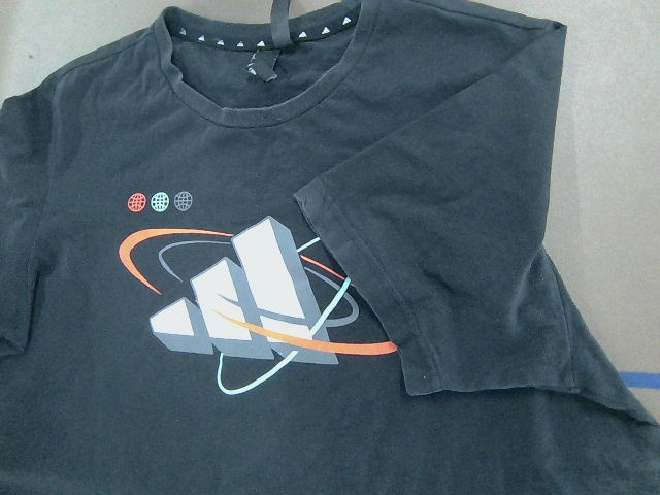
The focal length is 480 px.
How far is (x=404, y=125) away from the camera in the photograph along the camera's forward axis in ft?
1.216

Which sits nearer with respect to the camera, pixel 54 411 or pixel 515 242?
pixel 515 242

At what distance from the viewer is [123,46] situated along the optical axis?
17.77 inches

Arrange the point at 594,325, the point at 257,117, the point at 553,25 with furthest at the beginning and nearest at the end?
1. the point at 257,117
2. the point at 553,25
3. the point at 594,325

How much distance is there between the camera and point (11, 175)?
47.3 centimetres

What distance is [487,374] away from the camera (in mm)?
323

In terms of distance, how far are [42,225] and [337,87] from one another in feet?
1.008

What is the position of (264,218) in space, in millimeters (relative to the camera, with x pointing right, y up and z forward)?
(-55, 23, 392)

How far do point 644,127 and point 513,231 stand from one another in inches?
4.53

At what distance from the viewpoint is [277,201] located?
391 millimetres

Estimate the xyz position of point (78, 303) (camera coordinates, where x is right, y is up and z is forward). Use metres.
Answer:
(-0.226, -0.052, 0.427)

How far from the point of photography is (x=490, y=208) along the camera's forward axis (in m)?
0.338

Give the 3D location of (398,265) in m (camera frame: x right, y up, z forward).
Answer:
(0.049, -0.014, 0.350)

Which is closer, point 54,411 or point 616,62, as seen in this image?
point 616,62

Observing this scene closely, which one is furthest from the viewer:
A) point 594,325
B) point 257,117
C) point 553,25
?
point 257,117

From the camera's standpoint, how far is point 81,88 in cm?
45.7

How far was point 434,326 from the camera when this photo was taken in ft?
1.102

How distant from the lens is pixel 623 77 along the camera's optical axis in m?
0.334

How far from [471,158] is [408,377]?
16.5cm

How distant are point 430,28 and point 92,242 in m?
0.344

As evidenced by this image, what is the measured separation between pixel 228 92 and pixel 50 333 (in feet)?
0.884

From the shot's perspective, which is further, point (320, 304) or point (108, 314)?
point (108, 314)

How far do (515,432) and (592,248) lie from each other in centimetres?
13.6
